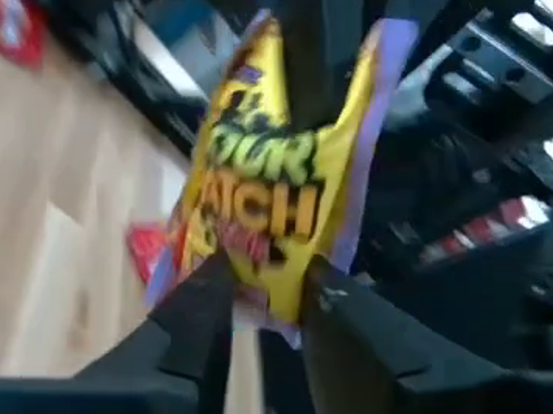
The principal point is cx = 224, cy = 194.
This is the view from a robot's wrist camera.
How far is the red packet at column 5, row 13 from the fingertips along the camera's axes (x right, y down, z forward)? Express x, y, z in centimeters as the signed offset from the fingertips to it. -20.0, -17.6, 32.4
